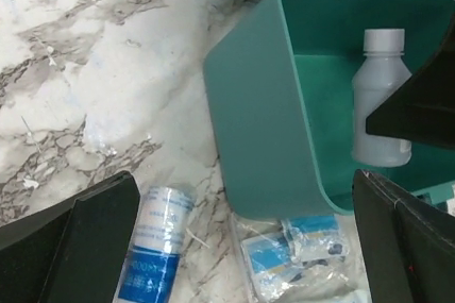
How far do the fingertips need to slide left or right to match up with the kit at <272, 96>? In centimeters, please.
Right by 1.3 centimeters.

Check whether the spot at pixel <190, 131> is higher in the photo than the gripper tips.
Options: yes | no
yes

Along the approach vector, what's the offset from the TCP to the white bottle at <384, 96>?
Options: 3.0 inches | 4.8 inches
4.8 inches

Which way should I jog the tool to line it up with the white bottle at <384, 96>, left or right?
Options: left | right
right

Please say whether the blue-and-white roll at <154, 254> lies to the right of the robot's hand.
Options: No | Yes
No

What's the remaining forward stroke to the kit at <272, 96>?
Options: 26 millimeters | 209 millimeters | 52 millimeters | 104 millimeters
104 millimeters

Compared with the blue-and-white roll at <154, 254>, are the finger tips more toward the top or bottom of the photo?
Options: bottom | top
top

